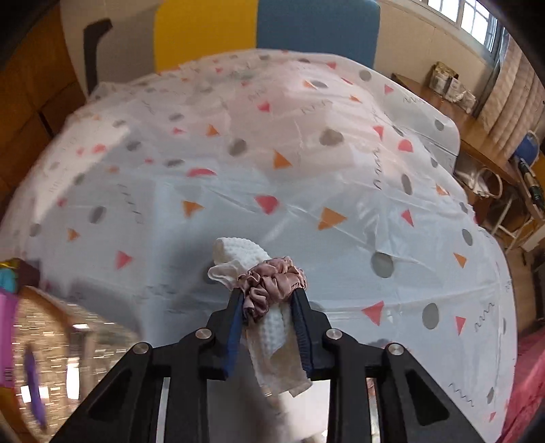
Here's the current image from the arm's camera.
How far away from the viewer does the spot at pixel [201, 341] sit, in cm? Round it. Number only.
7
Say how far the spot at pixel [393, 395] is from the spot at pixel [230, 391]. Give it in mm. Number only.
157
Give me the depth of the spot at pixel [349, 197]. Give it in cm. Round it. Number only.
21
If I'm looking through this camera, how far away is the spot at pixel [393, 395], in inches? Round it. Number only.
2
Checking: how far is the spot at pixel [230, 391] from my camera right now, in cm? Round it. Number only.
15
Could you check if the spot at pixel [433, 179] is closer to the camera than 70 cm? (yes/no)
Yes
